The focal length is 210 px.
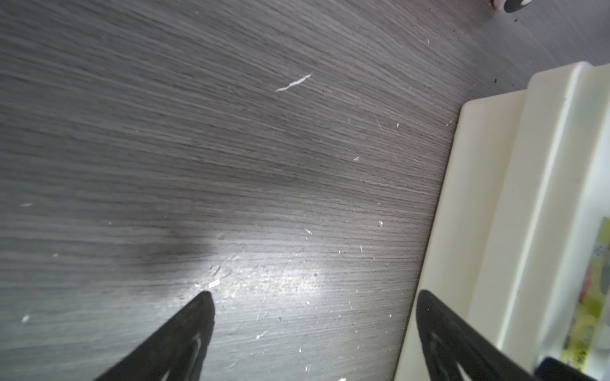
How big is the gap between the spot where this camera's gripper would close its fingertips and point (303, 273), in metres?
0.047

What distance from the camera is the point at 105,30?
0.285 feet

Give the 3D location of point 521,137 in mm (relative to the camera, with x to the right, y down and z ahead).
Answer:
(141, -29, 140)

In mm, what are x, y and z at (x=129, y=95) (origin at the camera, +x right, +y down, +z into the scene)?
(-79, -36, 93)

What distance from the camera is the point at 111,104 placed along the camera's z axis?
91 mm

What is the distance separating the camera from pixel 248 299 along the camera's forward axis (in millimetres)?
129

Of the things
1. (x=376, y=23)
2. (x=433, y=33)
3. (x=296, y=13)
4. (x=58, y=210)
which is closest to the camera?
(x=58, y=210)

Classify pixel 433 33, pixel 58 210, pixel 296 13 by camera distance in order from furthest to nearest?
1. pixel 433 33
2. pixel 296 13
3. pixel 58 210

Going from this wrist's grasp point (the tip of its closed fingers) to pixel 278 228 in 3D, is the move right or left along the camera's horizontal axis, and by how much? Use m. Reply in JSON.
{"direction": "left", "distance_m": 0.019}

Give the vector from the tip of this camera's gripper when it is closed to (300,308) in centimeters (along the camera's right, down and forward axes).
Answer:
(-0.6, 2.9, 5.0)

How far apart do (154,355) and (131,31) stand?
0.377 feet

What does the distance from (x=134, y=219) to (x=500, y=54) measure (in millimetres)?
306

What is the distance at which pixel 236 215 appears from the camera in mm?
119

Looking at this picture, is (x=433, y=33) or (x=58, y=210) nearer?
(x=58, y=210)

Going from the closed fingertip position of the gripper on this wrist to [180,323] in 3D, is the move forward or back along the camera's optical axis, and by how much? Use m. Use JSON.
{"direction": "back", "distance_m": 0.021}

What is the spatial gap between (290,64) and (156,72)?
0.213 ft

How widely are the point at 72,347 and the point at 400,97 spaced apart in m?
0.224

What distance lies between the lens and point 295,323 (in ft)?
0.476

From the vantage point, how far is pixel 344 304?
161 millimetres

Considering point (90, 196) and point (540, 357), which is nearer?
point (90, 196)

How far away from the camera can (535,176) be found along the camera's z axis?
131 mm

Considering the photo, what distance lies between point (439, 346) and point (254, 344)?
0.350 feet

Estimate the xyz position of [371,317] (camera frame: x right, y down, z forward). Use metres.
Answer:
(0.052, 0.103, 0.175)

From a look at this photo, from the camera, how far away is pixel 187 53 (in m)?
0.099

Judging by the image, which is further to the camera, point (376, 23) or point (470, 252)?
point (470, 252)

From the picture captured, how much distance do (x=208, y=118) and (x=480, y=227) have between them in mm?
193

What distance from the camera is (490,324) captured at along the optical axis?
13.9cm
